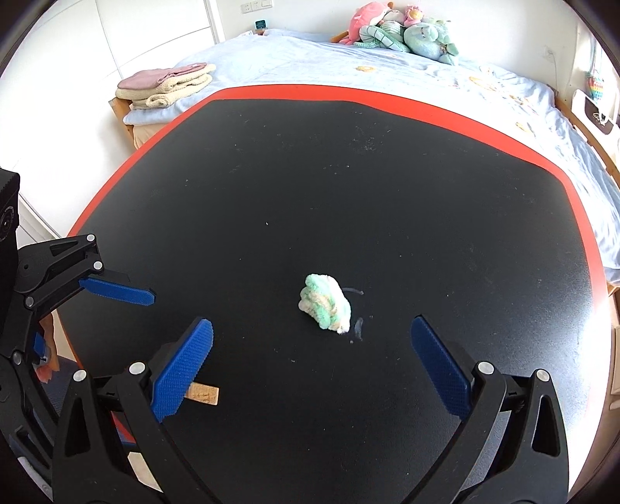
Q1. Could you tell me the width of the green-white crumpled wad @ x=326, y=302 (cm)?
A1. 3.1 cm.

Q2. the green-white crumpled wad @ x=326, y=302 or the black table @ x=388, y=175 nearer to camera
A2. The green-white crumpled wad.

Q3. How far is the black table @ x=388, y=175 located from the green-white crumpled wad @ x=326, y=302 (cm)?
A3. 13.9 cm.

